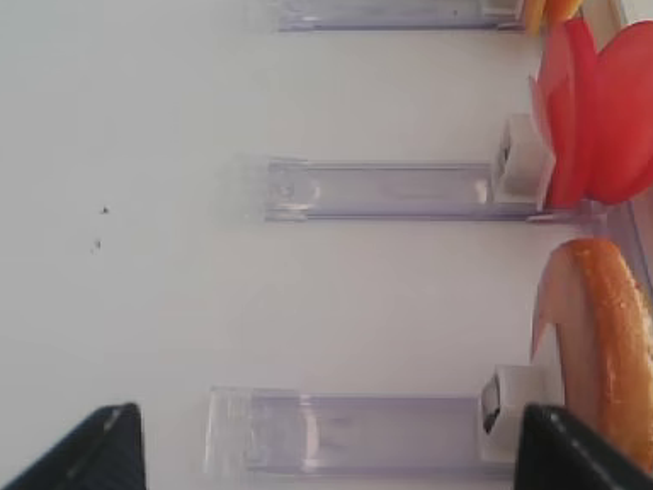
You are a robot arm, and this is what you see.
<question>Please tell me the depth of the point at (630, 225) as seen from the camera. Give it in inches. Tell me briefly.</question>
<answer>The depth of the point at (630, 225) is 15.0 inches.</answer>
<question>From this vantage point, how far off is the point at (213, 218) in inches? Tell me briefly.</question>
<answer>Along the camera's viewing axis, the point at (213, 218) is 15.6 inches out.</answer>
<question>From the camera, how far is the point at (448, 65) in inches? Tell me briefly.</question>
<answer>Looking through the camera, the point at (448, 65) is about 18.0 inches away.</answer>
